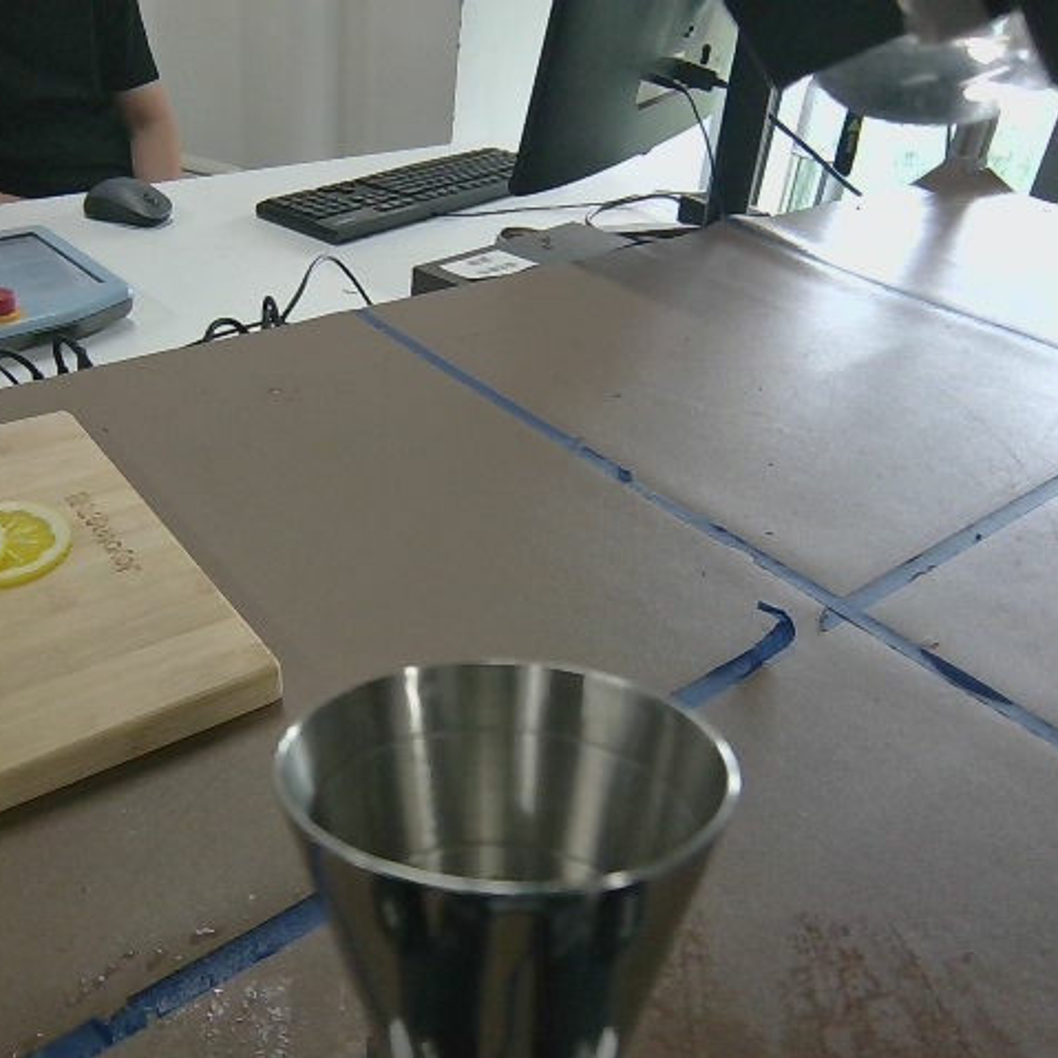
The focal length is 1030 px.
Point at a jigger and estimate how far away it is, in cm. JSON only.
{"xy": [509, 822], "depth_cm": 14.5}
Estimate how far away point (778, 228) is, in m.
0.927
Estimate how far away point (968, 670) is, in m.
0.427
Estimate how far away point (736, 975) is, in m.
0.304
